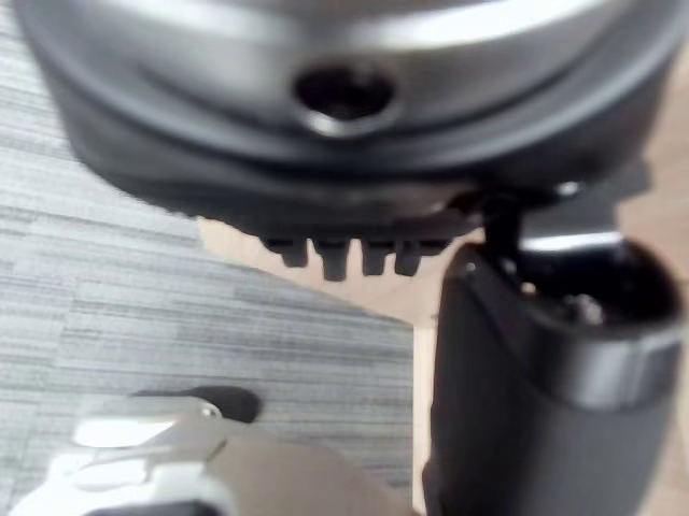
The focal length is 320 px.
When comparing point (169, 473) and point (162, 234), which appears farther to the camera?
point (162, 234)

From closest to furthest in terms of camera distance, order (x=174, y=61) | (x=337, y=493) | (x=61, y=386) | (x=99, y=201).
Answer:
(x=174, y=61), (x=337, y=493), (x=61, y=386), (x=99, y=201)

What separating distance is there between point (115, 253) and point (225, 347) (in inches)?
9.67

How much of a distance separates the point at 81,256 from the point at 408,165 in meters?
0.671

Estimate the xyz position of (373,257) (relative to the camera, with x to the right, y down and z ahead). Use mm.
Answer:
(4, -6, 93)

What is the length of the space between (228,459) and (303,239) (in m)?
0.060

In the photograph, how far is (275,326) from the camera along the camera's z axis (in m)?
0.606

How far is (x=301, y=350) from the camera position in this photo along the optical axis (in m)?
0.612

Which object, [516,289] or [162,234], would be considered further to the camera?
[162,234]

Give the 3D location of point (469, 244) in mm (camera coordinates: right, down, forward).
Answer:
(21, -7, 62)

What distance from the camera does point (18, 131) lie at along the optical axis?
0.535m

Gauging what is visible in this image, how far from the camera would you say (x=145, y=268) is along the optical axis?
0.557 m

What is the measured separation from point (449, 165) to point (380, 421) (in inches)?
25.86

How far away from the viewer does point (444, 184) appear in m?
0.051

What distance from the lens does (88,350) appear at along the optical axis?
503 mm

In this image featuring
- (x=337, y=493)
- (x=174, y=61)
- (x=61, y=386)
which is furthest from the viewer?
(x=61, y=386)

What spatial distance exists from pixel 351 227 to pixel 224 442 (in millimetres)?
73

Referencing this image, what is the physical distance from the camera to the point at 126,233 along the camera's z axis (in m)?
0.559

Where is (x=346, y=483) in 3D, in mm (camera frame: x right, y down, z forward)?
(-3, 49, 77)

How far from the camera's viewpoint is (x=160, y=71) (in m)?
0.039

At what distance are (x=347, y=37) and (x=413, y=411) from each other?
2.291 ft

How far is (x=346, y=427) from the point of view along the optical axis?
1.999 ft

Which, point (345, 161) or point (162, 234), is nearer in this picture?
point (345, 161)
